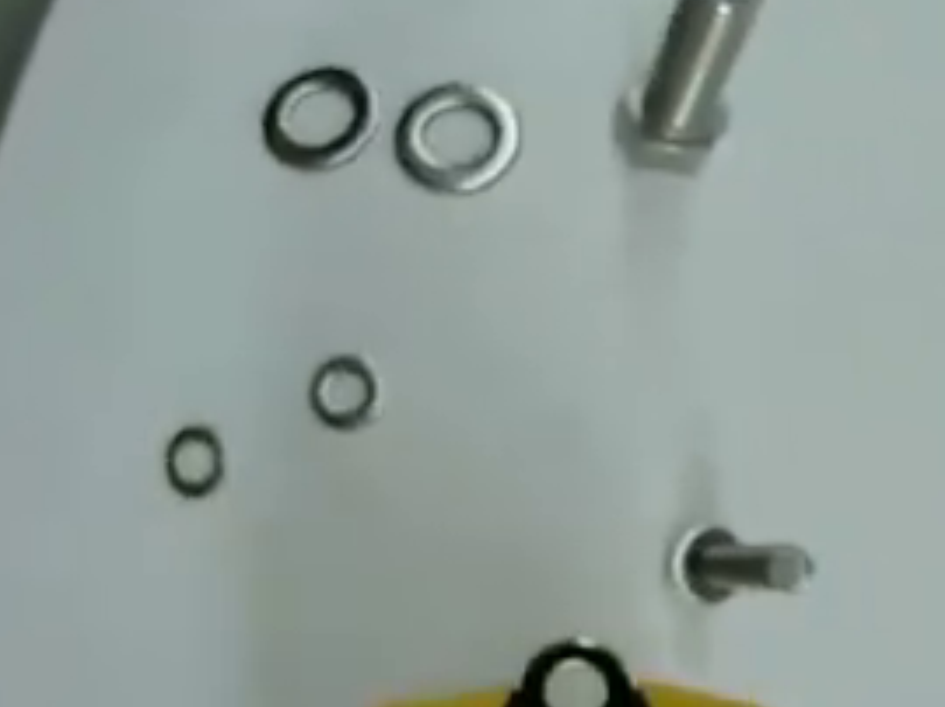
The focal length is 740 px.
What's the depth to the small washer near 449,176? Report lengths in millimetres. The depth is 200 millimetres.
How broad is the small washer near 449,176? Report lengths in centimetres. About 3 centimetres.
